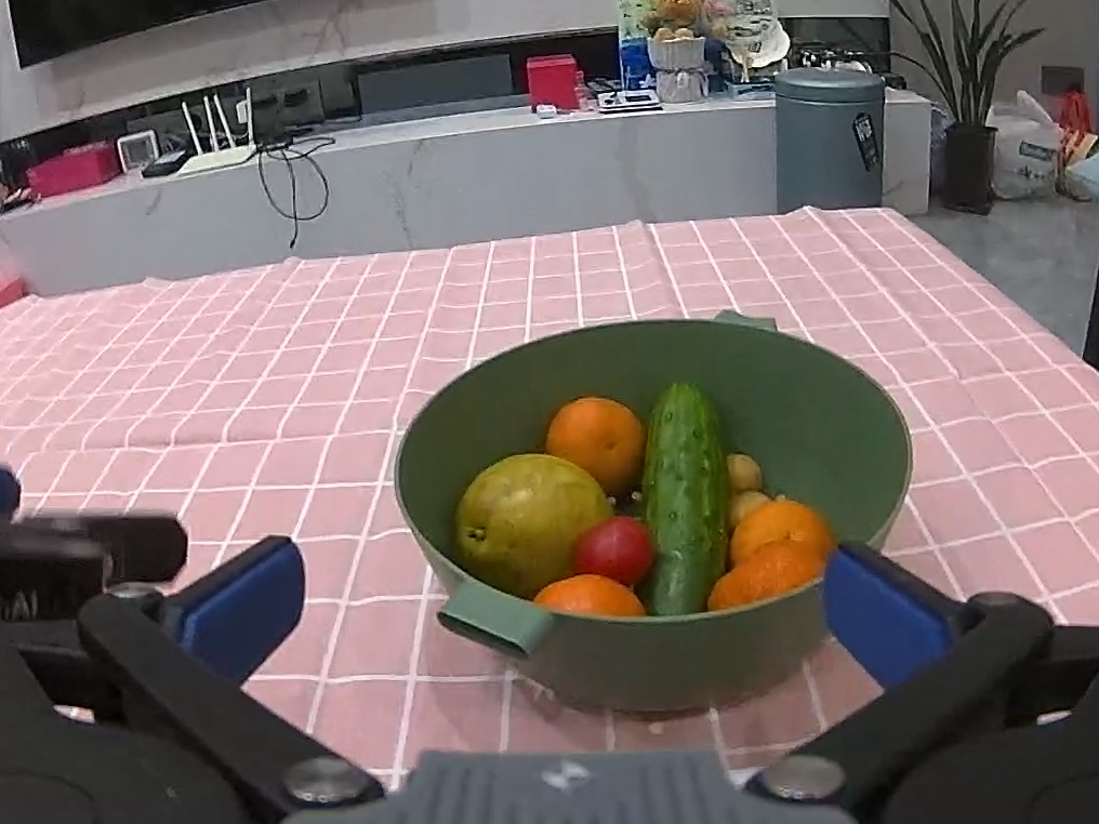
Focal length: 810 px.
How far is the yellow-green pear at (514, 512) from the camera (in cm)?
29.8
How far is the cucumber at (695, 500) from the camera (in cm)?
33.7
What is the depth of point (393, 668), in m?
0.26
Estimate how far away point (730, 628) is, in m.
0.20
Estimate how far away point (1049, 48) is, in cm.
201.9
